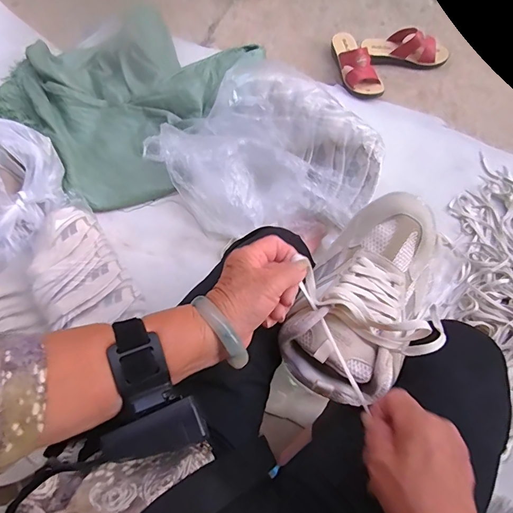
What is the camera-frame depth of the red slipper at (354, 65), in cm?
104.0
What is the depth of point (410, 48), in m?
1.011
